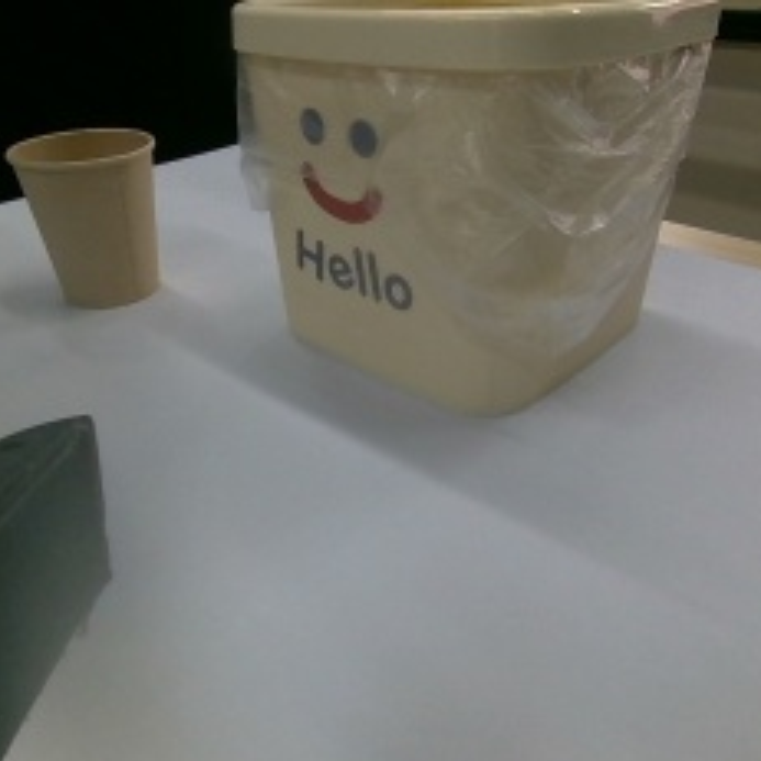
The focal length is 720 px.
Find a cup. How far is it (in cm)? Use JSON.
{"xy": [87, 215], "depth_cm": 35.7}
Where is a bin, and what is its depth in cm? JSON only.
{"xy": [452, 248], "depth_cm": 25.5}
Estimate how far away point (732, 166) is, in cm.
143.6
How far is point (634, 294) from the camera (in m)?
0.329
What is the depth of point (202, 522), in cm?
24.4
